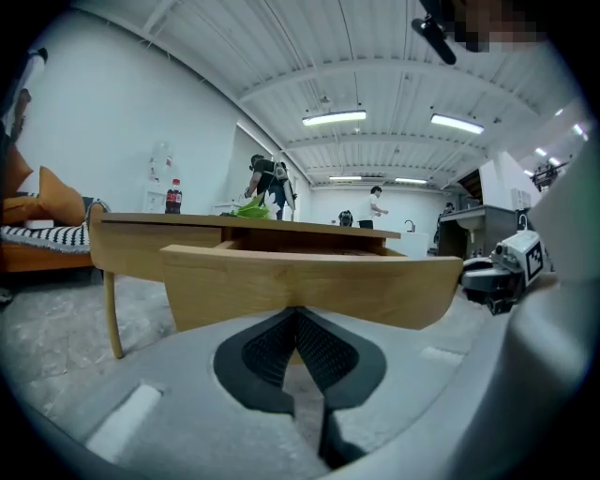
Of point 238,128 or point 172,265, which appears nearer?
point 172,265

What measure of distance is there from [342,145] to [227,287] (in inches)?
177.42

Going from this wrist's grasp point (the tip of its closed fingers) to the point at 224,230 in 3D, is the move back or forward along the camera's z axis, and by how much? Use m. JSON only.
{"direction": "forward", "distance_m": 0.113}

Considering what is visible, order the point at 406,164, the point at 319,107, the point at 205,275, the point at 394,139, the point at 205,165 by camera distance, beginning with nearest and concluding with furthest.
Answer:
the point at 205,275, the point at 205,165, the point at 319,107, the point at 394,139, the point at 406,164

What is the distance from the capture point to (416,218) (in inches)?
171.62

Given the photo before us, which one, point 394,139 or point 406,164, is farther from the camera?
point 406,164

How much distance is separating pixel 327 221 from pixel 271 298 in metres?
5.705

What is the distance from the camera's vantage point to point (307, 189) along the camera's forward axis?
5.708 meters

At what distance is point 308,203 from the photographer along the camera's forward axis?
5.802m

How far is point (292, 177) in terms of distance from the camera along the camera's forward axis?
4786mm

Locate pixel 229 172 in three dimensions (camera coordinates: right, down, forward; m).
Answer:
(-1.226, -1.191, 2.289)

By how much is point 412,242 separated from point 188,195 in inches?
136.13

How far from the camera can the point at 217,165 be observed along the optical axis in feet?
6.470

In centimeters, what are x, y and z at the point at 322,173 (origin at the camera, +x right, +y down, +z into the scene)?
(97.1, -243.5, 499.8)

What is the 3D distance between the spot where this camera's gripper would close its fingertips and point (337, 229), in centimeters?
17.1

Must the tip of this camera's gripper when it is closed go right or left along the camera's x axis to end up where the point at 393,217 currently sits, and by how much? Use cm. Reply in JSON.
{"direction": "right", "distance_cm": 360.5}

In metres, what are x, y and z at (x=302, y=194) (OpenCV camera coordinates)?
(0.208, -1.746, 5.443)

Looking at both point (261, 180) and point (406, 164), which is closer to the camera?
point (261, 180)

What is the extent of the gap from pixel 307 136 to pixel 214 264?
414.5cm

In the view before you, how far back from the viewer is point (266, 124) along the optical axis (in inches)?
105.26

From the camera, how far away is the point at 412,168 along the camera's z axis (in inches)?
147.37

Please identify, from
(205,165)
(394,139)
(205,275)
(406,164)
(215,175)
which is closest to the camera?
(205,275)

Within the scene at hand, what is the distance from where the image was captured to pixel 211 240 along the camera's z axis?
214 millimetres

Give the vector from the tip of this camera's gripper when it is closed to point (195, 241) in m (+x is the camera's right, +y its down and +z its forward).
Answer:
(-0.178, -0.049, 0.098)

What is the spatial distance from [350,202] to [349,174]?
42.53 inches

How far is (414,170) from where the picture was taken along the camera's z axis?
371.2 cm

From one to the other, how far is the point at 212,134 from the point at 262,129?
1.516 metres
